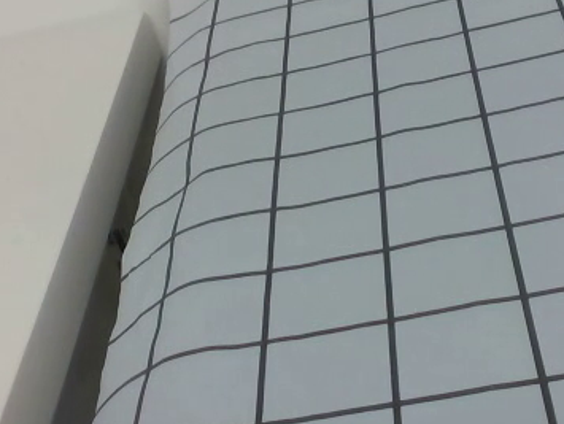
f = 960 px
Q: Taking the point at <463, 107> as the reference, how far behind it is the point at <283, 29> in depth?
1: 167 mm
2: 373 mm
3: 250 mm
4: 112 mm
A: 4
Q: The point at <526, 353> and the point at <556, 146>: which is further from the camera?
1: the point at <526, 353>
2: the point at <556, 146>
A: 2
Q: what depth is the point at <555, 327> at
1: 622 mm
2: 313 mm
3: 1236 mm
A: 2
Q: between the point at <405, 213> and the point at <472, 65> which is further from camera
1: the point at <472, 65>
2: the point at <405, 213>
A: 1
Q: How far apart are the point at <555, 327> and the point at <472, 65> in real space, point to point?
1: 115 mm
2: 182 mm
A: 2
